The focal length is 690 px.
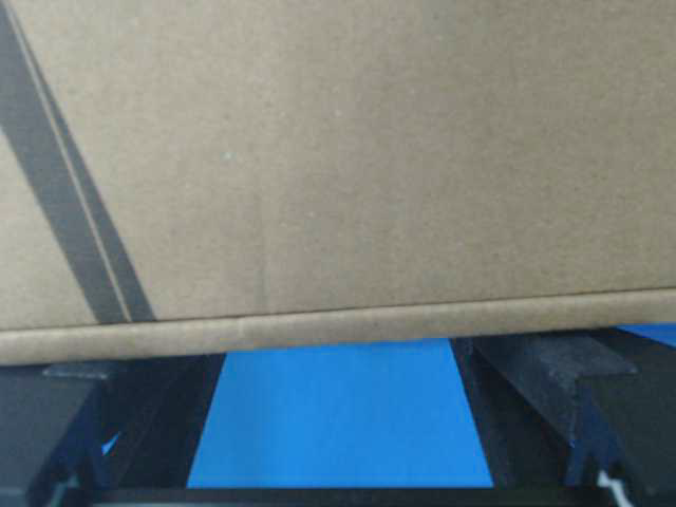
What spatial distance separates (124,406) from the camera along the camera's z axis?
0.320ft

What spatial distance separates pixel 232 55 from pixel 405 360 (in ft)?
0.714

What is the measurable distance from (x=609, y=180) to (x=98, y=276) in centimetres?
6.7

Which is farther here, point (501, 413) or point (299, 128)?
point (501, 413)

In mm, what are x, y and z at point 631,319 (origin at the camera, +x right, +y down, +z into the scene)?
(42, 8, 96)

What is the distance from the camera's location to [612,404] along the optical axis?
0.274ft

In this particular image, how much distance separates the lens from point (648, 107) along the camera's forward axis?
0.083 m

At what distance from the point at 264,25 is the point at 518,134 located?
0.033 m

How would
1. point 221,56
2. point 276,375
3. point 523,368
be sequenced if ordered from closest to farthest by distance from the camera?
point 221,56 → point 523,368 → point 276,375

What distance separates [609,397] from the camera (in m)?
0.085

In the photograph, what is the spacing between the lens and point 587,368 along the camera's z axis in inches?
3.67

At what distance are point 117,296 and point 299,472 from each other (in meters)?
0.219

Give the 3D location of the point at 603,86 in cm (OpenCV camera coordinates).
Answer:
(3.2, -2.1, 8.1)

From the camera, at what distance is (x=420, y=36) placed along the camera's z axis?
3.03 inches

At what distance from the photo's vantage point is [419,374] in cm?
28.3

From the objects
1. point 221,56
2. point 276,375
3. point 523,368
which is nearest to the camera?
point 221,56

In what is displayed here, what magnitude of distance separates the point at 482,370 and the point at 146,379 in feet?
0.214

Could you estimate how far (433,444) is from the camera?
0.292 m

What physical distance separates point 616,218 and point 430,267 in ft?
0.083

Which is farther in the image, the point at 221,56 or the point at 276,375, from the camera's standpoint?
the point at 276,375

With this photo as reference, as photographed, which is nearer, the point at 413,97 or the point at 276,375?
the point at 413,97

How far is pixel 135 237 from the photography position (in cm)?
8.8

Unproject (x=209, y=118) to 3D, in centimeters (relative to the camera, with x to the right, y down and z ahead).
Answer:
(-1.5, -1.7, 8.0)
